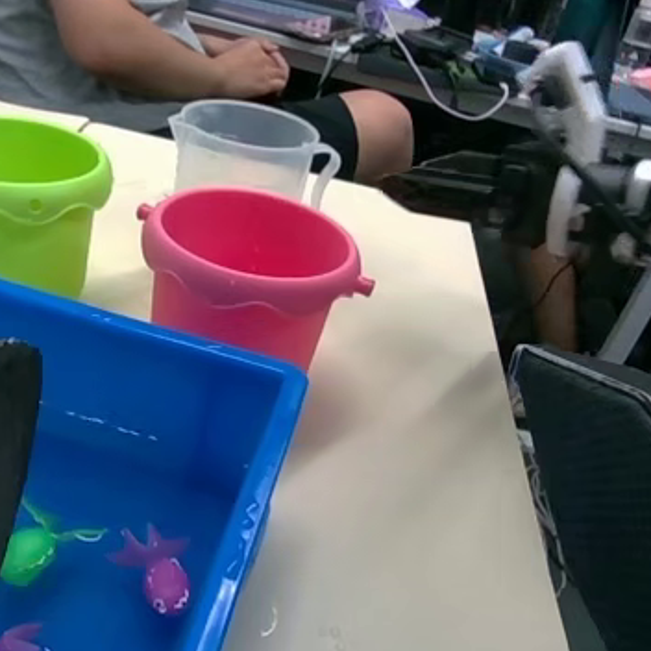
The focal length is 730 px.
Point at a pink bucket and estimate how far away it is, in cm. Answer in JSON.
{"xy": [237, 283], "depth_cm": 34.0}
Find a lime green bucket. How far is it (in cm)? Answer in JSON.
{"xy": [12, 191], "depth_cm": 37.6}
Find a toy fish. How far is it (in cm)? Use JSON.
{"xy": [167, 585], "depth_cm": 27.3}
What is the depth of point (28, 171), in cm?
47.0
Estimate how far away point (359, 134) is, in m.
0.947
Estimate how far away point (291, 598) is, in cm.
31.2
